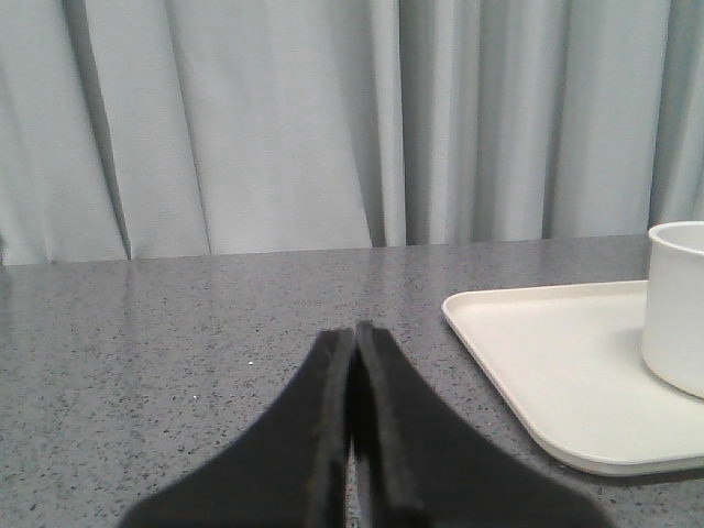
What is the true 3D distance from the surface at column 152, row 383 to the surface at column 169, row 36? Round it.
38 centimetres.

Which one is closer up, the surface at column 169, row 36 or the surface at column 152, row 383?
The surface at column 152, row 383.

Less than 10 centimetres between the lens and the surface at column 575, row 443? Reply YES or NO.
NO.

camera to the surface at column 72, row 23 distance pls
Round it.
56 centimetres.

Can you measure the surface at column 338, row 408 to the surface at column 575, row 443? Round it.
24 centimetres.

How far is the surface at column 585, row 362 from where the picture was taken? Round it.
36 centimetres.

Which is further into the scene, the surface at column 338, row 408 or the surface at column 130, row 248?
The surface at column 130, row 248.

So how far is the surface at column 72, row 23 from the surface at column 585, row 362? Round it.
57 centimetres.

